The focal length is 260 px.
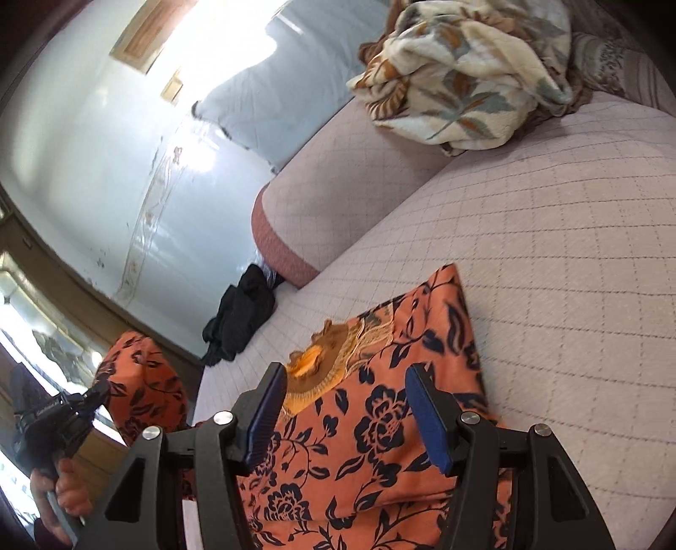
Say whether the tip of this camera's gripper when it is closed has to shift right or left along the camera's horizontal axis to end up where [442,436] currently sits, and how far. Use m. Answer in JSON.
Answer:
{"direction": "right", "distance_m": 0.031}

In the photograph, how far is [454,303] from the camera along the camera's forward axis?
189 millimetres

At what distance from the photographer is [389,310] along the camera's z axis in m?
0.287

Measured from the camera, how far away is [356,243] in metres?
0.512

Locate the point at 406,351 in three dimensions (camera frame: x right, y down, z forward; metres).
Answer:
(0.059, 0.051, 0.228)

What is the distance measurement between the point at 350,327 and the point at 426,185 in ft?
0.958

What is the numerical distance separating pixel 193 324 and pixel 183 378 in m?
0.285

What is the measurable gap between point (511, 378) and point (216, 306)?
118.5 cm

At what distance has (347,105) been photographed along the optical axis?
0.481 meters

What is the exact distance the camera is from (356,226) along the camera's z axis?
0.518 meters

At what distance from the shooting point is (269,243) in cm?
58.4

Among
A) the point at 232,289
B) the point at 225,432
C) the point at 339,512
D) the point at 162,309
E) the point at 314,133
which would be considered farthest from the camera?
the point at 162,309

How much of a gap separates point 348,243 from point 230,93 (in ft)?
1.789

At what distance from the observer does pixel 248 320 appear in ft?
1.922

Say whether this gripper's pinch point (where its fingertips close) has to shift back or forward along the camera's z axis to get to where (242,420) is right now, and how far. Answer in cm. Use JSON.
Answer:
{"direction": "back", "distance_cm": 5.5}

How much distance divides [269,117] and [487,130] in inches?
20.71

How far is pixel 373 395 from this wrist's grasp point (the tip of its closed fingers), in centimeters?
11.7

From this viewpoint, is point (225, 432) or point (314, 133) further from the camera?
point (314, 133)

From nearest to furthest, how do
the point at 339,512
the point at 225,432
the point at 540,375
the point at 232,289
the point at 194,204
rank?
the point at 225,432
the point at 540,375
the point at 339,512
the point at 232,289
the point at 194,204

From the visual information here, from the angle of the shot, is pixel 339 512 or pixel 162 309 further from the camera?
pixel 162 309

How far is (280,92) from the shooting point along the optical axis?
19.25 inches

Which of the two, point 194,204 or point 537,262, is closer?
point 537,262

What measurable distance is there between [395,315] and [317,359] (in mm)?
113

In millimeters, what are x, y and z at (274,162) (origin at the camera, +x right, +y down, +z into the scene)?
(-180, -358, 608)

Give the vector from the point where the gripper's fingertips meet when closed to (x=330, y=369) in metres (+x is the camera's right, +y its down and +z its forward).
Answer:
(-0.015, 0.050, 0.172)

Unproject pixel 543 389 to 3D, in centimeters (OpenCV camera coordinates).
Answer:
(13.3, 6.2, 12.4)

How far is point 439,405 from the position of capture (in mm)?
82
